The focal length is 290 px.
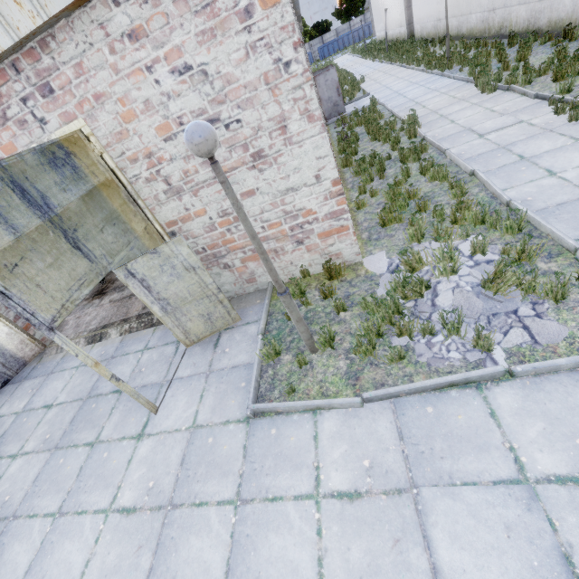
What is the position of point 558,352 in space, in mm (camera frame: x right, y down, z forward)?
(3087, 721, 3320)

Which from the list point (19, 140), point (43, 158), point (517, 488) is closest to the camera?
point (517, 488)

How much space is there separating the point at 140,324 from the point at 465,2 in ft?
83.4

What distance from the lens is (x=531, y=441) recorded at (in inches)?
112

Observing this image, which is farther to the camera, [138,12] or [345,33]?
[345,33]

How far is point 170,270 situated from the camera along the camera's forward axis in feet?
15.8

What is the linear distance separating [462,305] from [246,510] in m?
3.79

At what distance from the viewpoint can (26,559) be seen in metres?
3.91

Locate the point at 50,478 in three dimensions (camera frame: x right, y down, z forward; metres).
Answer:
(-3.97, 3.13, 4.80)

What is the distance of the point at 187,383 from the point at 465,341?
450 cm

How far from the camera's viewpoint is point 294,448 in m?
3.65

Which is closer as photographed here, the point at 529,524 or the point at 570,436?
the point at 529,524

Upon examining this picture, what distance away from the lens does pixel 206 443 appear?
13.7 ft

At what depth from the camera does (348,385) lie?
400cm

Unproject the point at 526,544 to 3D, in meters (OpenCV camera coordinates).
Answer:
(1.92, 2.06, 2.34)

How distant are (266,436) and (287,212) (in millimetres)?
3695

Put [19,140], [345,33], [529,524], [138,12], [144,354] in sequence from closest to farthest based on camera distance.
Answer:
[529,524], [138,12], [19,140], [144,354], [345,33]

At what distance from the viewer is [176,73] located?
4051 millimetres

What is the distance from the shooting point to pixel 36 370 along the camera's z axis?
774 cm

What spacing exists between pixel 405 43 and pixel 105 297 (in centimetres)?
3215

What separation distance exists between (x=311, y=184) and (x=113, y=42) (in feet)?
10.8

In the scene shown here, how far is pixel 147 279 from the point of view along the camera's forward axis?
188 inches

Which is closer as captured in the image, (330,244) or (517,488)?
(517,488)
